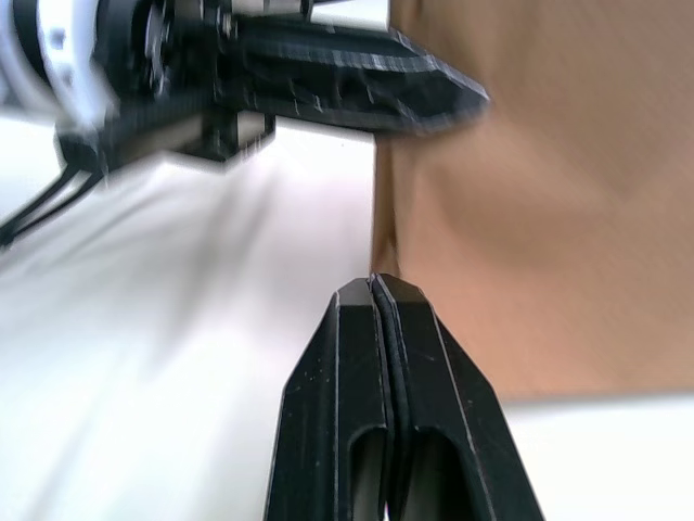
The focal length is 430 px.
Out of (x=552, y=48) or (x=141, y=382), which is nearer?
(x=552, y=48)

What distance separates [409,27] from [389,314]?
0.09 metres

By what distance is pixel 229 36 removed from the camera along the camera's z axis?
4.93 inches

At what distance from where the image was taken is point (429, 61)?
0.359ft

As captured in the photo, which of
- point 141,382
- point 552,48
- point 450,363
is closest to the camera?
point 450,363

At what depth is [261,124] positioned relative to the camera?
0.523ft

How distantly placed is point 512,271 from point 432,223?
0.03 m

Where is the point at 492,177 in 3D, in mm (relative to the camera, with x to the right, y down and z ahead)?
(41, -23, 117)

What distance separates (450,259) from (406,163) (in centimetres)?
3.2

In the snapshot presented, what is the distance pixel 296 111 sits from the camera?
13.0 cm

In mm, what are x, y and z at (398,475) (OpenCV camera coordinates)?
(8, 30, 59)

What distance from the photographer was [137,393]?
179mm

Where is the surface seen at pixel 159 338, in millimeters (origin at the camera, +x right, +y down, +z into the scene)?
(-85, 36, 199)

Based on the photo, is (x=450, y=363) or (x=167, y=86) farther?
(x=167, y=86)

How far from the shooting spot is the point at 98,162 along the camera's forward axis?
0.10m

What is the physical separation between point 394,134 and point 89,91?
0.10 meters

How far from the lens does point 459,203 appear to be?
0.12m

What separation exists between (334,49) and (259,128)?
0.05 metres

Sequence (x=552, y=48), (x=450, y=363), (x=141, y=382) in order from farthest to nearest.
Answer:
(x=141, y=382) → (x=552, y=48) → (x=450, y=363)

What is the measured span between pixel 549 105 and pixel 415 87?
0.03m

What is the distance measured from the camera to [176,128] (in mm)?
126

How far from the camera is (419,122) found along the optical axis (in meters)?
0.12
